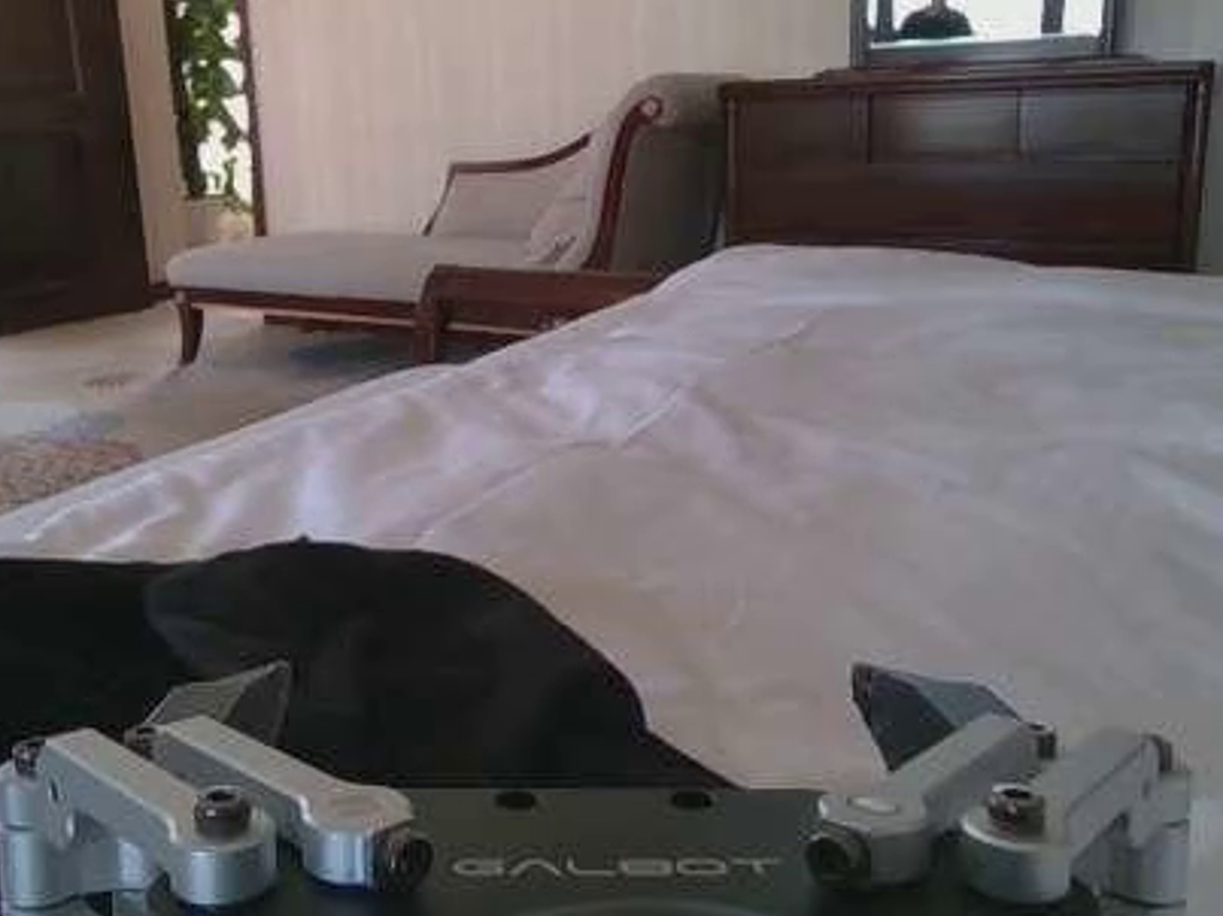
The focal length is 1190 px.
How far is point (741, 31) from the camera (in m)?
3.619
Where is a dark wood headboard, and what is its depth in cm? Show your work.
Location: (1021, 162)
Opposite edges: (730, 142), (1202, 167)
Apparent size = sqrt((1202 - 730)^2 + (167 - 142)^2) = 473 px
Physical size: about 112.8 cm
Depth = focal length * physical size / apparent size = 1190 * 112.8 / 473 = 283.8 cm
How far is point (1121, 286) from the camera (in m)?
1.287
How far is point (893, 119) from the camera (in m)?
2.988
